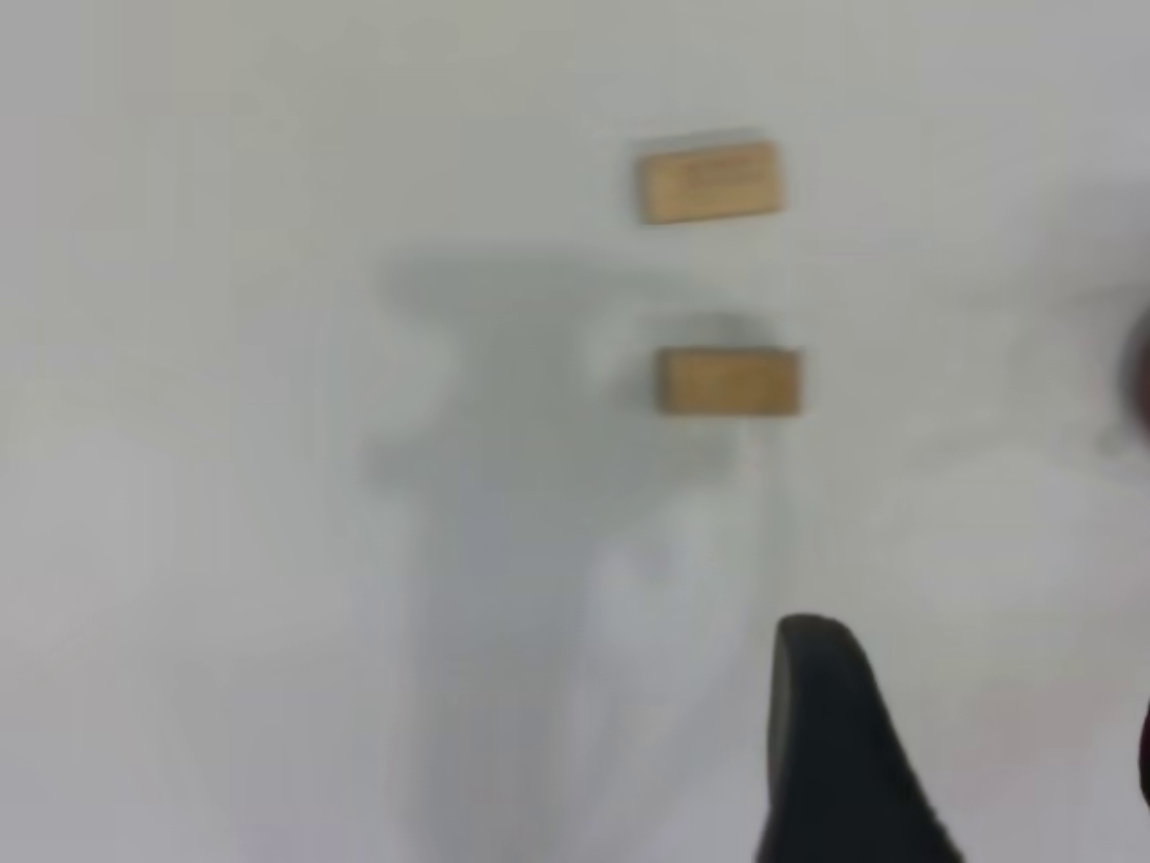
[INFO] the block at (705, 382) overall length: 0.061 metres
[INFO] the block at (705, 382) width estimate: 0.028 metres
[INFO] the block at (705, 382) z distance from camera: 0.480 metres
